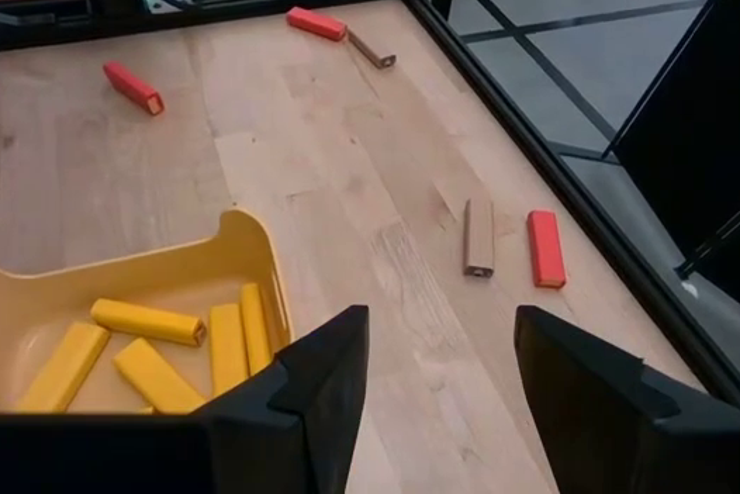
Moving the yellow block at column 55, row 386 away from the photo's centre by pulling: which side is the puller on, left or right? Left
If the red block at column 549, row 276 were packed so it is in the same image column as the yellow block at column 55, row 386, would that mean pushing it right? No
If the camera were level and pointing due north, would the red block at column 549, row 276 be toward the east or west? East
